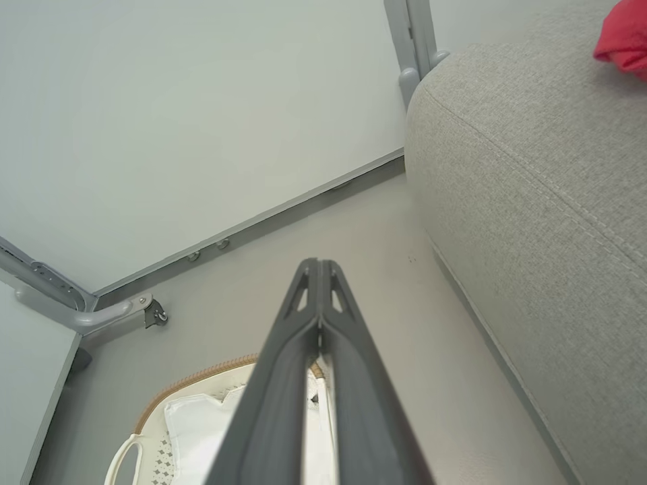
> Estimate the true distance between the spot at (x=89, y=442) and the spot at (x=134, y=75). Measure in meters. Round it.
Around 0.73 m.
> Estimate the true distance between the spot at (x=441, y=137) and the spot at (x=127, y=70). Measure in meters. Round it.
Around 0.54 m.
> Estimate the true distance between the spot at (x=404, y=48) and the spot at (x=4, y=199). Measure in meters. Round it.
Around 0.88 m.
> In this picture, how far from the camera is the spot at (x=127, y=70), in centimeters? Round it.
About 55 cm from the camera.
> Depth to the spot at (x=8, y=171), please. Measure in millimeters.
It's roughly 621 mm from the lens.
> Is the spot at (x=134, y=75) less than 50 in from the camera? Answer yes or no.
Yes
